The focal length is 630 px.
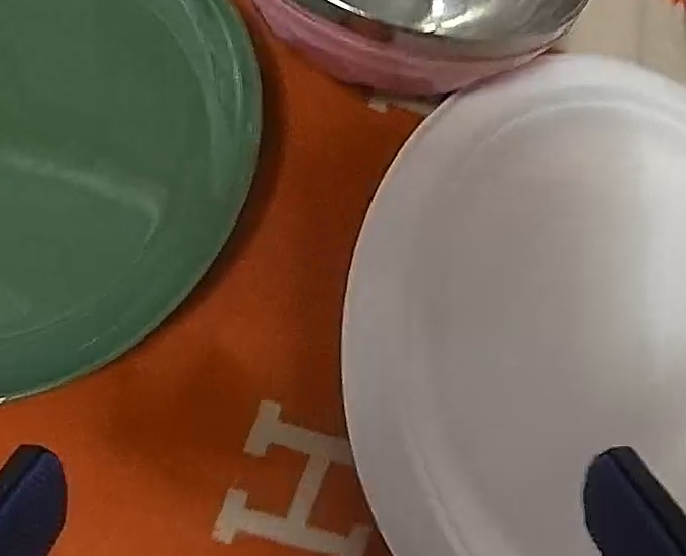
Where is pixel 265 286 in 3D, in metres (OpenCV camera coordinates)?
(-0.024, 0.002, 0.190)

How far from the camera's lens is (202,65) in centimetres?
18.9

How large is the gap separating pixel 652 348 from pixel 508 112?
0.101m

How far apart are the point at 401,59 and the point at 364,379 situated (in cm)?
8.7

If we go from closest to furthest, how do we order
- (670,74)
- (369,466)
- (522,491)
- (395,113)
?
1. (369,466)
2. (522,491)
3. (395,113)
4. (670,74)

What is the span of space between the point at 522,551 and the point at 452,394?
0.188 ft

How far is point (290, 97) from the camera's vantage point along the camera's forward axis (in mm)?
208

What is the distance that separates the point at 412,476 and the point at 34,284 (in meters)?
0.124

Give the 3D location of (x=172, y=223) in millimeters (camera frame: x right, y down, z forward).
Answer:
(-50, -16, 179)

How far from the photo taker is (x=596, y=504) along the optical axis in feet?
0.342

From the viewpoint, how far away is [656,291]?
0.217m

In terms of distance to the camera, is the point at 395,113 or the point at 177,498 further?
the point at 395,113

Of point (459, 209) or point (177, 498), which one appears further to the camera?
point (459, 209)

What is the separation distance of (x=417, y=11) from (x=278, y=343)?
0.383 feet

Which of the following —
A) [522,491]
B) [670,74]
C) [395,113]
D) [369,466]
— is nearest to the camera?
[369,466]

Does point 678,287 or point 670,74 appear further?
point 670,74

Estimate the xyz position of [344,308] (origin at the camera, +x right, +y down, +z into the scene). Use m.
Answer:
(0.000, 0.009, 0.194)

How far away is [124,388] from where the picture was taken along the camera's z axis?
17.4cm

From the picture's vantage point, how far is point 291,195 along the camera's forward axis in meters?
0.199

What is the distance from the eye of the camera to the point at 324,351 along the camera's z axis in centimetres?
18.9

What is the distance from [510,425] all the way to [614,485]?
95 mm

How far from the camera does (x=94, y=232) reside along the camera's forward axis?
0.178 m

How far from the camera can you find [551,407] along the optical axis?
0.198 m
